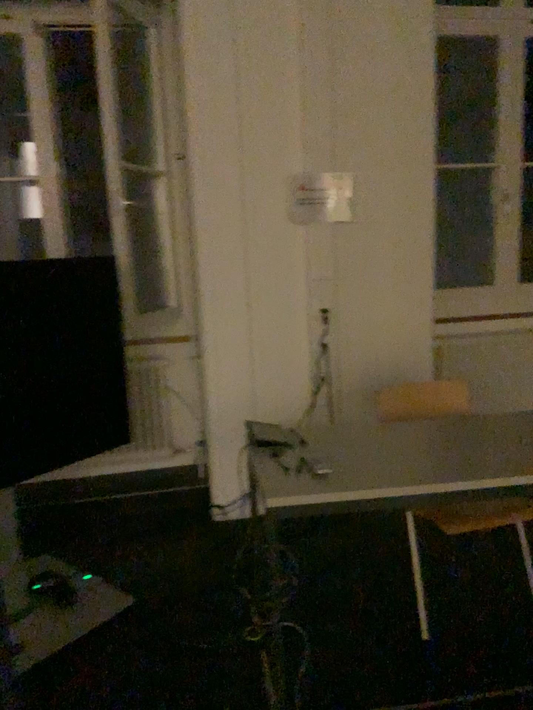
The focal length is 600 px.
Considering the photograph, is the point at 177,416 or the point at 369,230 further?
the point at 177,416

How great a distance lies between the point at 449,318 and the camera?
369 cm

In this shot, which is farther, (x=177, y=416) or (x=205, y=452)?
(x=177, y=416)

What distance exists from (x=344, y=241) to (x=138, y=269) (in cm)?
108

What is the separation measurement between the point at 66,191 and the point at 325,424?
6.18ft

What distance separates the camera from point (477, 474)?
5.82ft

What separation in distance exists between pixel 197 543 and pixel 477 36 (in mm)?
3172

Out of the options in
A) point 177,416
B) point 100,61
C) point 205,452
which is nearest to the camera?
point 100,61

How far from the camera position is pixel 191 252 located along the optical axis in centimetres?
338

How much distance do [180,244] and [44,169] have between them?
0.81 m

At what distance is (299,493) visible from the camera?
1.71 metres

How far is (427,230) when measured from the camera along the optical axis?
304 cm

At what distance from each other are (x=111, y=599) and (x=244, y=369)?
3.97 feet

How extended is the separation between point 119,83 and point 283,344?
1586 mm

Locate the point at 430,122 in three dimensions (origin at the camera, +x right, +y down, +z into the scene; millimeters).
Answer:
(817, -1117, 2951)

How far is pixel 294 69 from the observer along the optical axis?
2.81 metres

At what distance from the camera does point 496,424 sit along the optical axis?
2.14 meters

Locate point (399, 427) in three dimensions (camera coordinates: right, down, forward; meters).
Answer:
(0.50, 0.30, 2.22)

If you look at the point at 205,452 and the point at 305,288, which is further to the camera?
the point at 205,452

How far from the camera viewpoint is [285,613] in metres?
2.31

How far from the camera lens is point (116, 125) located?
2873 millimetres

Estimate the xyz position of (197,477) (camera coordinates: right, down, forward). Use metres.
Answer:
(-0.40, 0.76, 3.50)

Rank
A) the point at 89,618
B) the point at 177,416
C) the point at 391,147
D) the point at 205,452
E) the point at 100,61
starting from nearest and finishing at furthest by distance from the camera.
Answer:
the point at 89,618
the point at 100,61
the point at 391,147
the point at 205,452
the point at 177,416
